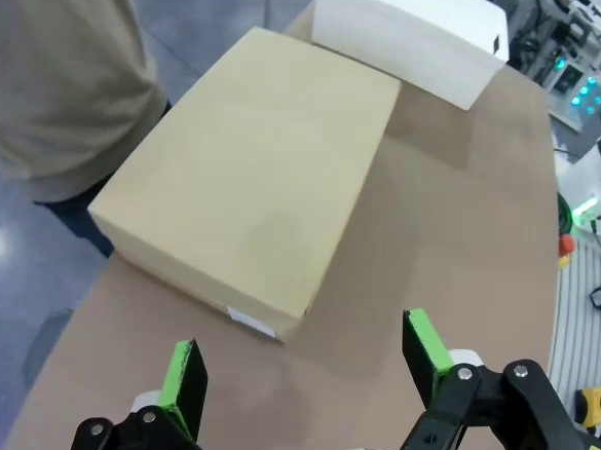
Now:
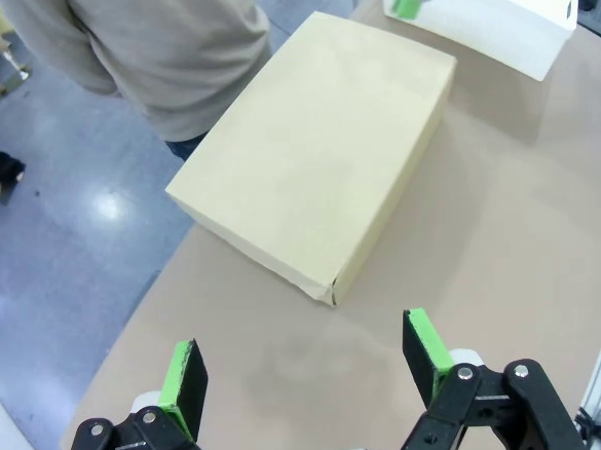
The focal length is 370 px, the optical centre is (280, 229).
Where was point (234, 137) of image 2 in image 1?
[172, 151]
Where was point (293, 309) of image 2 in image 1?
[238, 350]
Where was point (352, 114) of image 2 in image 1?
[303, 132]
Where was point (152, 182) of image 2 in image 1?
[42, 215]
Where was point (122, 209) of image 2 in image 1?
[11, 244]
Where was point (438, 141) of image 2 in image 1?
[373, 166]
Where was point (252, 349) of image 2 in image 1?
hidden
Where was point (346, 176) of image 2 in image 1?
[303, 196]
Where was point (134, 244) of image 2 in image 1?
[23, 283]
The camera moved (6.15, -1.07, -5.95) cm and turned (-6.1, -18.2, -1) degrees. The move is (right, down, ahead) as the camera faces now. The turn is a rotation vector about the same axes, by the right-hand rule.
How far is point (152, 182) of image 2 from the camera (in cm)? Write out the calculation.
Same point in image 1: (42, 215)
Lens distortion: too large to triangulate
Depth: about 163.6 cm
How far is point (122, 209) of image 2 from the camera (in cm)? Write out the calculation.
Same point in image 1: (11, 244)
Lens distortion: too large to triangulate
Depth: about 161.1 cm
